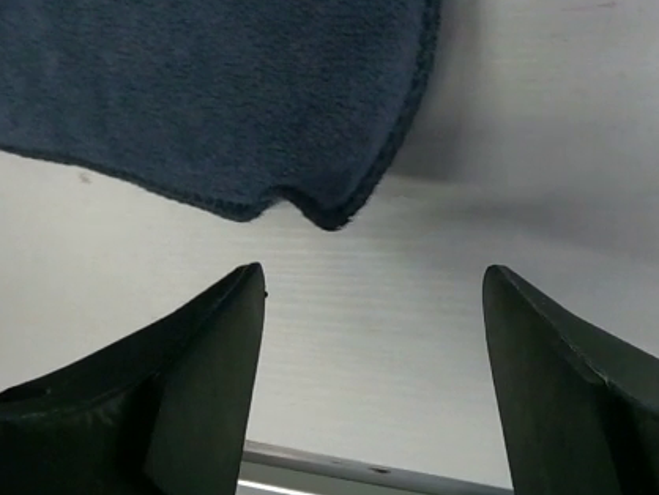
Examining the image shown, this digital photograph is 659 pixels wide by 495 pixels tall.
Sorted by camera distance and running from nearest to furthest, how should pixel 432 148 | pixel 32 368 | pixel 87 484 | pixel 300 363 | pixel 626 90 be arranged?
pixel 87 484, pixel 626 90, pixel 432 148, pixel 300 363, pixel 32 368

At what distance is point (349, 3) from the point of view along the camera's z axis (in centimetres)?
14.5

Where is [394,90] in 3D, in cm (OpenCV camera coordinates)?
(1.6, -3.9, 15.0)

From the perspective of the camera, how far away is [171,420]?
88mm

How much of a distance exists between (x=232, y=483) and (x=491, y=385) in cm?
9.7

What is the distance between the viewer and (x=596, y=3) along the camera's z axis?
126mm

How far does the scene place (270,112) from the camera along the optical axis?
0.17 meters

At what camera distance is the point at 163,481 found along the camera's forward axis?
0.09 metres

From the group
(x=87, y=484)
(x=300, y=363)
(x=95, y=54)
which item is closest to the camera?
(x=87, y=484)

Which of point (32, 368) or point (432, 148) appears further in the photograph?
point (32, 368)

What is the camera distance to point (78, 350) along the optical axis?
0.27 m

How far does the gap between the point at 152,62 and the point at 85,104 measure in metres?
0.03

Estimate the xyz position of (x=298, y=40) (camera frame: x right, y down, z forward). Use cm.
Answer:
(-0.8, -5.3, 15.5)

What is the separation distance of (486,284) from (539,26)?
0.07m

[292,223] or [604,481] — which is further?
[292,223]

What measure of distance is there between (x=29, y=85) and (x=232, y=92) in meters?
0.07

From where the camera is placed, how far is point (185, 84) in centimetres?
17.6

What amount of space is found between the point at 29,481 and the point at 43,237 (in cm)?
20.1

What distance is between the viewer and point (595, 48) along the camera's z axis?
0.429 ft

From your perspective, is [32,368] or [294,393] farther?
[32,368]

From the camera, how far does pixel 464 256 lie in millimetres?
172

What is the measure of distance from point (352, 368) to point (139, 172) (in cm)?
9.4

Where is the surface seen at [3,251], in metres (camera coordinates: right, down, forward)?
(-0.127, 0.001, 0.253)
